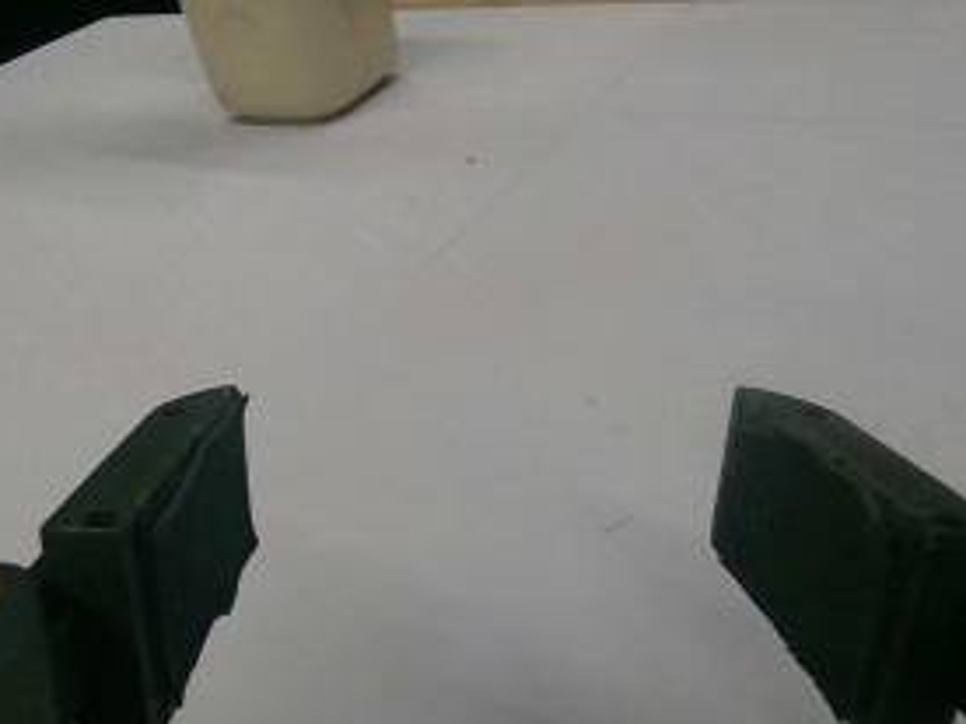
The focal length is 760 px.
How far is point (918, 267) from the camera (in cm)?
20.4
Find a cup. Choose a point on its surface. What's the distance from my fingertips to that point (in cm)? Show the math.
Where the fingertips would meet: pixel (482, 463), depth: about 11.2 cm
Cup: pixel (288, 57), depth: about 34.4 cm
Forward = object depth - fingertip depth = 34.4 - 11.2 = 23.2 cm
Right of the fingertips: about -6.9 cm
Down from the fingertips: about -17.1 cm
Total distance = sqrt(forward^2 + right^2 + down^2) = sqrt(23.2^2 + (-6.9)^2 + (-17.1)^2) = 29.6 cm
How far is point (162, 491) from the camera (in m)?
0.074
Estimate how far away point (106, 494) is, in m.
0.072
